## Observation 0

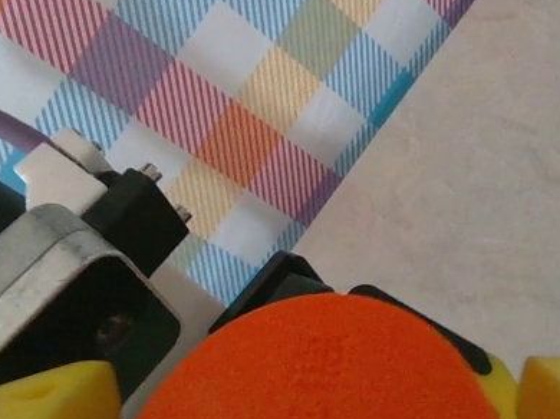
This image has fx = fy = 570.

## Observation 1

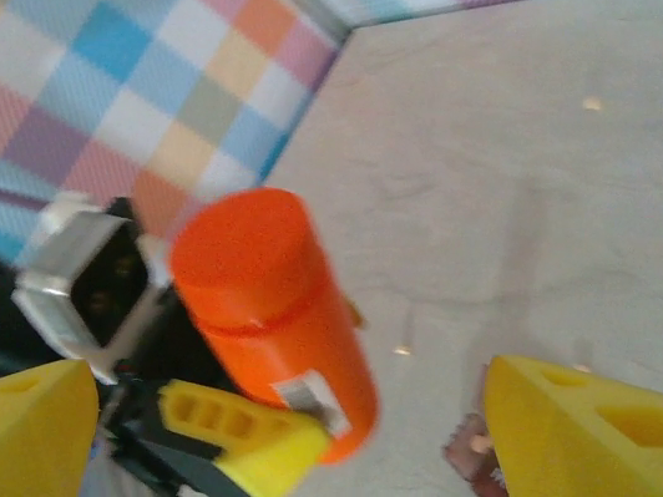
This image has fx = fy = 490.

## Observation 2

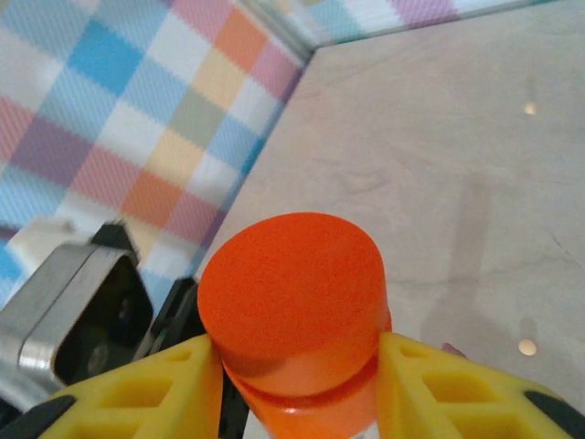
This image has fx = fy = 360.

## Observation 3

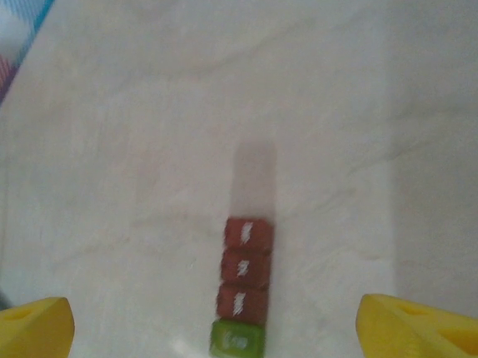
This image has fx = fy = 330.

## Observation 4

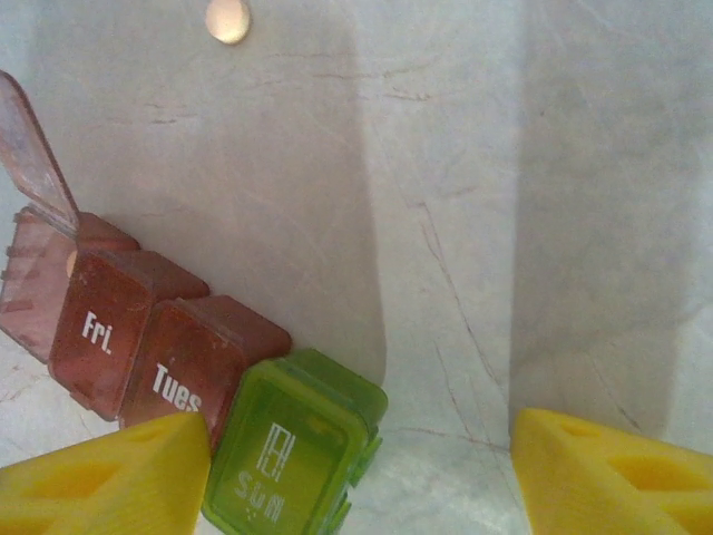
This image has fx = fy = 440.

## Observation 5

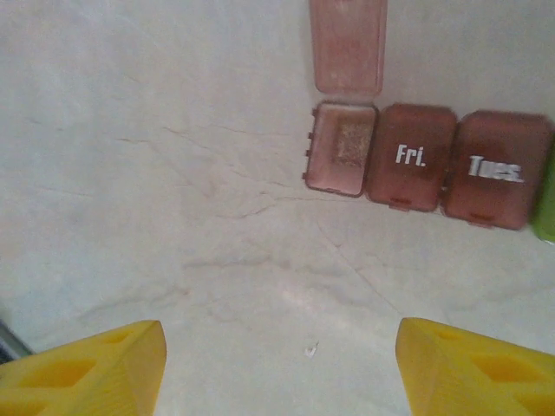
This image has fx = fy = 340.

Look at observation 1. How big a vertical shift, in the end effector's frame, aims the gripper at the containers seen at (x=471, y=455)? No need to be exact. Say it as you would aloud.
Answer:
Two hundred thirty-two millimetres down
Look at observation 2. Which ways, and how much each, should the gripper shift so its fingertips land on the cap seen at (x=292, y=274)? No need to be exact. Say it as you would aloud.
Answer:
Zero millimetres left / nineteen millimetres up / nine millimetres forward
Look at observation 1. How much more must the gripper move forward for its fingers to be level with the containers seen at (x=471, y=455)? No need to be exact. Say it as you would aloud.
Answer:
One hundred fifty-four millimetres
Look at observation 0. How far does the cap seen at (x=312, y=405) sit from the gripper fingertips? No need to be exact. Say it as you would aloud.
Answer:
Twenty-six millimetres
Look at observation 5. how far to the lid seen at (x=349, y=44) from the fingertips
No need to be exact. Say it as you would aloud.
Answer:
One hundred four millimetres
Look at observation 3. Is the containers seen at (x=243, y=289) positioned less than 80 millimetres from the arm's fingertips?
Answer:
No
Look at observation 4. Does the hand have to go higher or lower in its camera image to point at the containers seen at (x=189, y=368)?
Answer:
Up
